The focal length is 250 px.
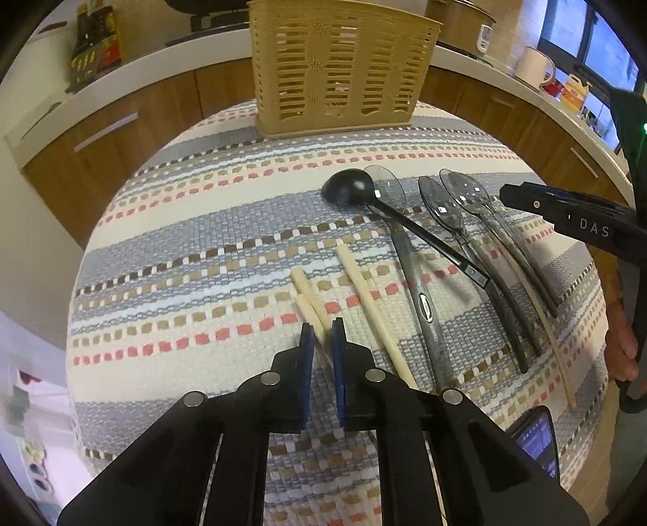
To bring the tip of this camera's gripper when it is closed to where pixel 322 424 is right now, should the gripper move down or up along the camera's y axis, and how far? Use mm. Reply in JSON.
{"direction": "down", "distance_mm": 45}

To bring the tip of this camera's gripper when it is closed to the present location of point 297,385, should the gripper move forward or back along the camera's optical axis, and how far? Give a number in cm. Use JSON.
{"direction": "back", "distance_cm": 5.4}

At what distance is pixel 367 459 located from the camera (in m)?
0.101

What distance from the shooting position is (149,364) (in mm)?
116

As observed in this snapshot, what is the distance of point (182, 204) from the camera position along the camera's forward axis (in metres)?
0.177

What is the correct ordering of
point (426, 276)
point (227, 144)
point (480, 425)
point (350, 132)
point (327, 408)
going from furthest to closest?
point (350, 132)
point (227, 144)
point (426, 276)
point (327, 408)
point (480, 425)

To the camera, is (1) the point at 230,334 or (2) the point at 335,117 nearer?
(1) the point at 230,334

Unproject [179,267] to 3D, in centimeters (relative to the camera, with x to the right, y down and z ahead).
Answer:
(-9.7, -0.1, 14.9)

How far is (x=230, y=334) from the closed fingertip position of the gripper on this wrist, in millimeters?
52

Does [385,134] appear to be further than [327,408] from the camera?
Yes

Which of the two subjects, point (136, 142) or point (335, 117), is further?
point (136, 142)

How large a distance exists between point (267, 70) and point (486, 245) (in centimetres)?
23.9

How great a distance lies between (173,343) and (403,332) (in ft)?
0.450

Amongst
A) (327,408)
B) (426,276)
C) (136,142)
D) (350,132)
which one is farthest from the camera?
(136,142)

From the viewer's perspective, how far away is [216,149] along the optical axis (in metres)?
0.215

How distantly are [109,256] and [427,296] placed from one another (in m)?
0.242

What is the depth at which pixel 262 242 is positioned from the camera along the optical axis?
0.162 meters

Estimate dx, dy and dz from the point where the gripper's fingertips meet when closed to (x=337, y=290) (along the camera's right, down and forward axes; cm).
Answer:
(0.9, -2.2, 1.8)

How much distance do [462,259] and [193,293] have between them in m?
0.176

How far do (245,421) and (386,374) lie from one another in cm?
4.9

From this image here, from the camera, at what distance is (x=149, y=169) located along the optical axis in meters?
0.198

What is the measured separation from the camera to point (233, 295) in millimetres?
143

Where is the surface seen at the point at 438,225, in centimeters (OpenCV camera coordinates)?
(9.2, -3.5, 18.2)

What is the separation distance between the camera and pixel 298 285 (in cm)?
14.7

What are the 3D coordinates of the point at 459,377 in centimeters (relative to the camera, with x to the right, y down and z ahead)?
(8.3, 6.6, 12.5)

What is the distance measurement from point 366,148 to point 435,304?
164mm

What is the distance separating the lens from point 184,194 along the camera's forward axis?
0.598 ft
